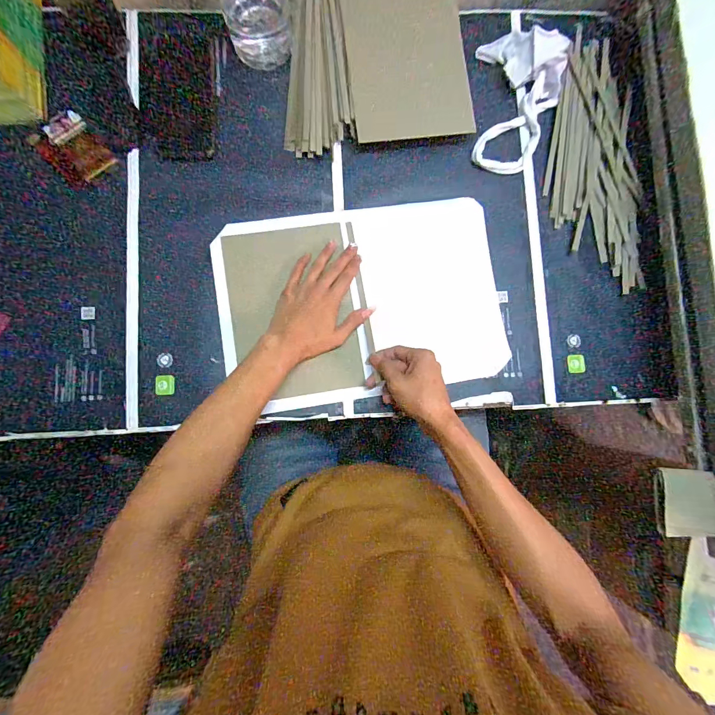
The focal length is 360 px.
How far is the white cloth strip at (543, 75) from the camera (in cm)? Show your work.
Opposite edges: (535, 25), (504, 175)
Real size ≈ 21.4 cm
Size in the image = sqrt((535 - 504)^2 + (175 - 25)^2) = 153 px
Distance from the camera = focal length * real size / size in the image = 360 * 21.4 / 153 = 50.4 cm
